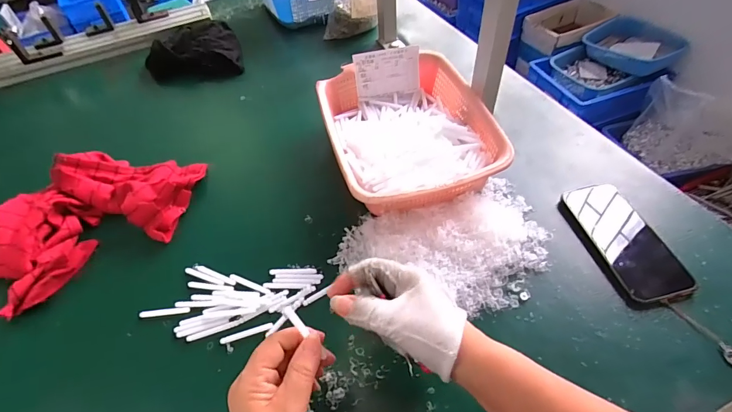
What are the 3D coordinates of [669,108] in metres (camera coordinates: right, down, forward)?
(0.909, -0.292, 1.156)

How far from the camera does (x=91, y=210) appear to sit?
57.0 cm

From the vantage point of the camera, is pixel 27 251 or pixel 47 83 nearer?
pixel 27 251

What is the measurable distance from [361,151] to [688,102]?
3.579 ft

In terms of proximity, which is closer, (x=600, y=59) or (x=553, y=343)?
(x=553, y=343)

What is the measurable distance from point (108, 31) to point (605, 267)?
107.3 cm

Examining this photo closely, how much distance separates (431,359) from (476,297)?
15.0 cm

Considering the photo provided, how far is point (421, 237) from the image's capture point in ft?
1.514

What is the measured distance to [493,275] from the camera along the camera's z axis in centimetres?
44.7

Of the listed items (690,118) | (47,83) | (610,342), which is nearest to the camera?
(610,342)

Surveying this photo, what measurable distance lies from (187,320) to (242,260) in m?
0.094

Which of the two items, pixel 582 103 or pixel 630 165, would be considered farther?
pixel 582 103

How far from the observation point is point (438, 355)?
0.301m

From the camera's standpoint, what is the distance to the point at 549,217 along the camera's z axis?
0.512m

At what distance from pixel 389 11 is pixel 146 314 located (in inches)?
26.32

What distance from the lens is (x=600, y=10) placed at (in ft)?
4.826

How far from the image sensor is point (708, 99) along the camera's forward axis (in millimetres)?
1052

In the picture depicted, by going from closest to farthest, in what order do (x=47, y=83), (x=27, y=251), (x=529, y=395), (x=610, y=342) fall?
(x=529, y=395)
(x=610, y=342)
(x=27, y=251)
(x=47, y=83)

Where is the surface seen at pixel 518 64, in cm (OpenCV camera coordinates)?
(61.1, -56.7, 154.5)

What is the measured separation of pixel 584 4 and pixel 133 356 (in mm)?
1820

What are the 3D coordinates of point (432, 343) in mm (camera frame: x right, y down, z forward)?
(52, 107, 300)

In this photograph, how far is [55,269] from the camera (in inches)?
19.34

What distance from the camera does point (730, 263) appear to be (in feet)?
1.447
